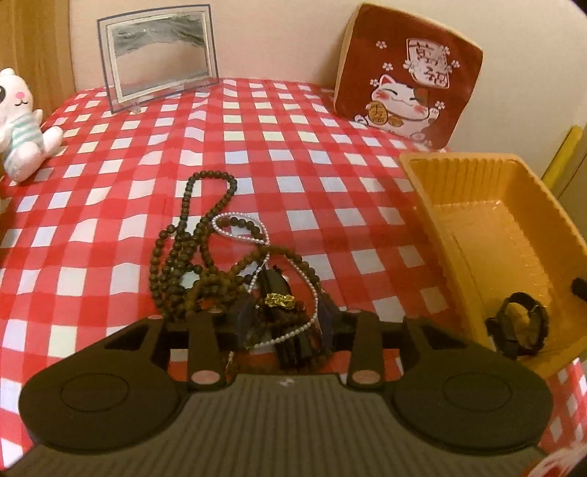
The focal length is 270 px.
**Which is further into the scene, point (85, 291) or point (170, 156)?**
Of the pair point (85, 291) and point (170, 156), the one farther out is point (170, 156).

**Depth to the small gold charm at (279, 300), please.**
The depth of the small gold charm at (279, 300) is 0.183 metres.

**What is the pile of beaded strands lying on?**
A red and white checked cloth

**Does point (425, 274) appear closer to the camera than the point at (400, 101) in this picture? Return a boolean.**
true

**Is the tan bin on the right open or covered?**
Open

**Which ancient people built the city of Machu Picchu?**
The Inca built Machu Picchu.

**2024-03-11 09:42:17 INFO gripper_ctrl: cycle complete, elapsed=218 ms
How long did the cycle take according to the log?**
218 ms

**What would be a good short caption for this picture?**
Tangled beaded necklaces on a checked tablecloth

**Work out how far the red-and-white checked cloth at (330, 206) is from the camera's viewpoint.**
The distance from the camera to the red-and-white checked cloth at (330, 206) comes out to 0.286 metres.

